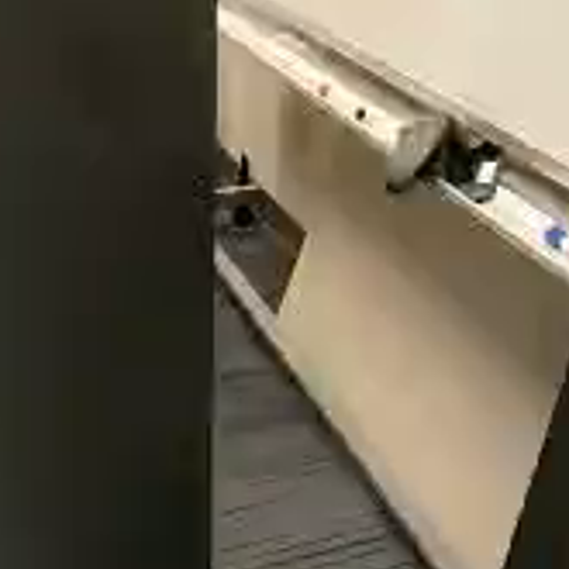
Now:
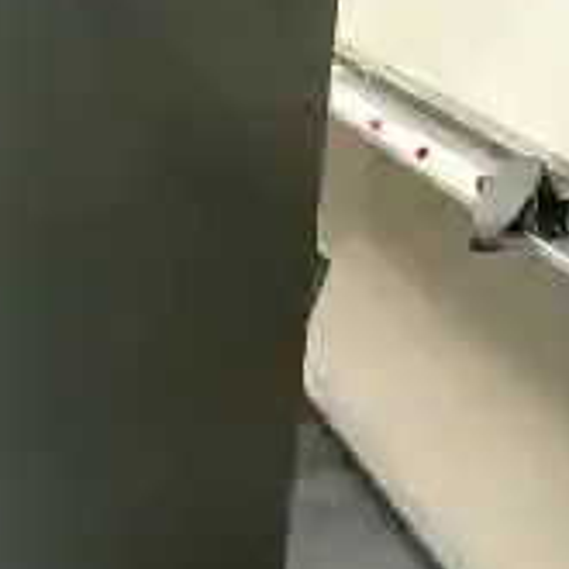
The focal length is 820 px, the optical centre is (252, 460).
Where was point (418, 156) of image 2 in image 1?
[357, 117]
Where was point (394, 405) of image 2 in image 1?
[358, 361]
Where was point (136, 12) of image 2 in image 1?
out of view
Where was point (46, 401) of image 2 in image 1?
out of view
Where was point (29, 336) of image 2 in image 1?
out of view
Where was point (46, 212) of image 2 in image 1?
out of view
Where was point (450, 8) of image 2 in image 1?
out of view
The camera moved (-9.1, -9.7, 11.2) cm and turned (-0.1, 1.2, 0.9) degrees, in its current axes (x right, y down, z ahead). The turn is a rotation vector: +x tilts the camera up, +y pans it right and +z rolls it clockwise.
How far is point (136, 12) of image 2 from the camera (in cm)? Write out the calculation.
Same point in image 1: out of view, so can't triangulate
Depth ≈ 36.2 cm
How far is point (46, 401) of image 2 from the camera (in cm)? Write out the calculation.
Same point in image 1: out of view, so can't triangulate
Depth ≈ 42.3 cm
